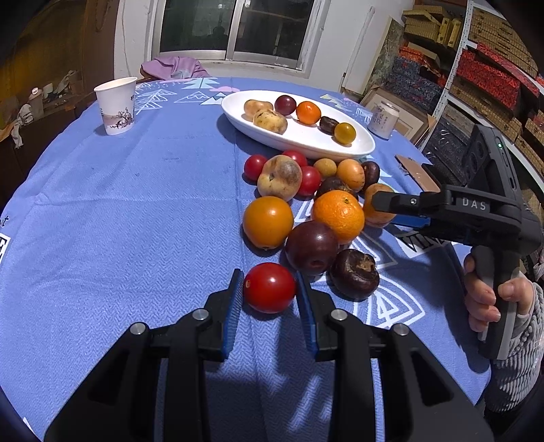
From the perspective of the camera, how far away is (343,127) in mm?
297

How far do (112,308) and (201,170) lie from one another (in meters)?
0.161

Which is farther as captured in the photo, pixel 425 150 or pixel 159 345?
pixel 425 150

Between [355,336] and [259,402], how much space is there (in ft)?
0.245

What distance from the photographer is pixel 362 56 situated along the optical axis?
3.616 feet

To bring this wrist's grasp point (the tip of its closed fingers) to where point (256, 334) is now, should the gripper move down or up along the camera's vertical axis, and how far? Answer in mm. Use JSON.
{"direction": "down", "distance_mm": 32}

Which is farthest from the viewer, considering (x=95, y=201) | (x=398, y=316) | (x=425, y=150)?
(x=425, y=150)

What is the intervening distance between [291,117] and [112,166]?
0.308m

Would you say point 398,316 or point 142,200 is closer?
point 398,316

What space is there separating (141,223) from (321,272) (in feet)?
0.484

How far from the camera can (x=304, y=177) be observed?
199mm

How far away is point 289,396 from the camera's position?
9.1cm

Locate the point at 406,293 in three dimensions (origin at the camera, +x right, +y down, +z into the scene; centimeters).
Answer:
(12.2, 6.1, 14.8)

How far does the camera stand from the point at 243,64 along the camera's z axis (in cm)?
111.2

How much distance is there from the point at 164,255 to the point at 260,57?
1.603m

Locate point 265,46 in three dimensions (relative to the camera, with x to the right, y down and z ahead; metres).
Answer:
(-0.025, -1.288, 1.108)

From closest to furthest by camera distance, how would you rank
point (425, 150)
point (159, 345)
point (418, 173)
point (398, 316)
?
point (159, 345), point (398, 316), point (418, 173), point (425, 150)

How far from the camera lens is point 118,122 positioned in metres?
0.231

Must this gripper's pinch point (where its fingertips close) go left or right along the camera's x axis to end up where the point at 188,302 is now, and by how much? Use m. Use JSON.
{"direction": "left", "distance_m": 0.051}

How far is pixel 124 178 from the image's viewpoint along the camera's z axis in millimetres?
181

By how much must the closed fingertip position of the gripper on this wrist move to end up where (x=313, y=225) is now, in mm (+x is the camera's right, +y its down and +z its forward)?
(30, -34, 7)

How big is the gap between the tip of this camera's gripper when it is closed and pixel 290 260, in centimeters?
2.0

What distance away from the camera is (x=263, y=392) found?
9.1 cm

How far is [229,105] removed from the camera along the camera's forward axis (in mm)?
292

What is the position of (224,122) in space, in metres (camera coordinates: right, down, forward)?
(-0.073, -0.166, 0.307)

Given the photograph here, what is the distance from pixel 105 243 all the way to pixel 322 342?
165 mm

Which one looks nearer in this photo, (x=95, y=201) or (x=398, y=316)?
(x=398, y=316)
